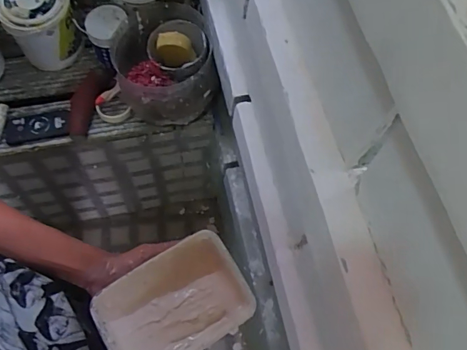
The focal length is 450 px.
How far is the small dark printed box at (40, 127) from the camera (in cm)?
115.5
